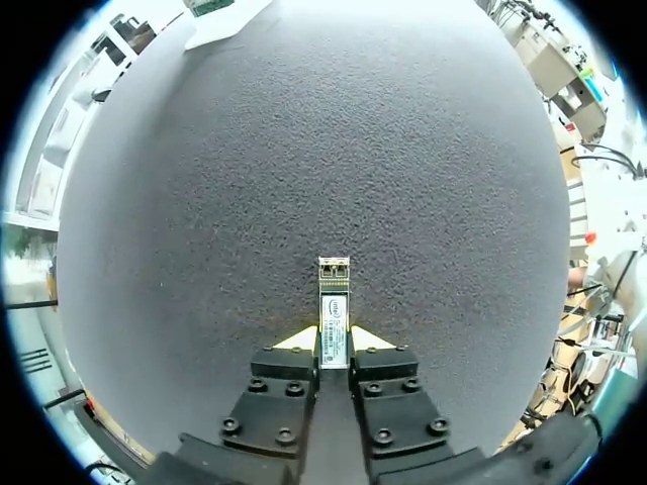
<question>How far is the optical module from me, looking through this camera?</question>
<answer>99 mm</answer>
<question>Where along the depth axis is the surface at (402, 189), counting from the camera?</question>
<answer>106 mm</answer>
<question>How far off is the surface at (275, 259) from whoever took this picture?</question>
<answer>104 mm</answer>
